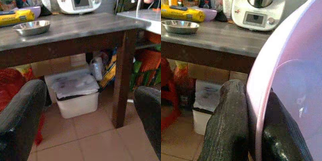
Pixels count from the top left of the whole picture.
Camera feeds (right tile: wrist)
Looking at this photo, what's the depth of the surface at (x=263, y=127)?
It's roughly 0.062 meters from the lens.
Estimate how far from the lens the plate seen at (x=307, y=87) is.
Its depth is about 0.134 meters.
From where this photo was taken, how far away is the surface at (x=213, y=12)?
That's 0.966 meters.
Estimate the distance between the camera and the surface at (x=238, y=109).
Approximately 0.066 meters.
